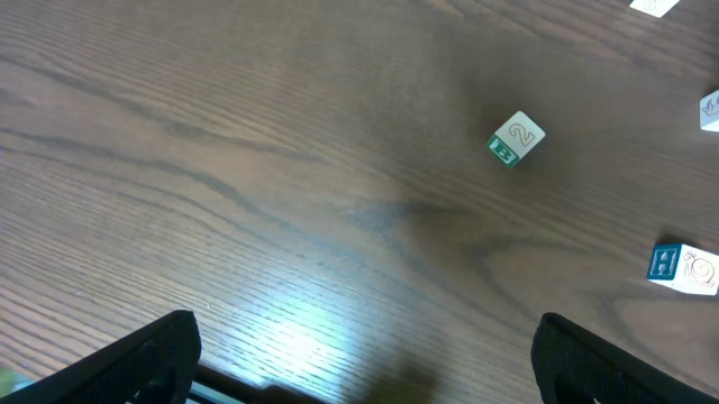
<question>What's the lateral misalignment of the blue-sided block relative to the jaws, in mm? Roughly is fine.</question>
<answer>242 to the right</answer>
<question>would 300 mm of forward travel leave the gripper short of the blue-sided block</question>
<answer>No</answer>
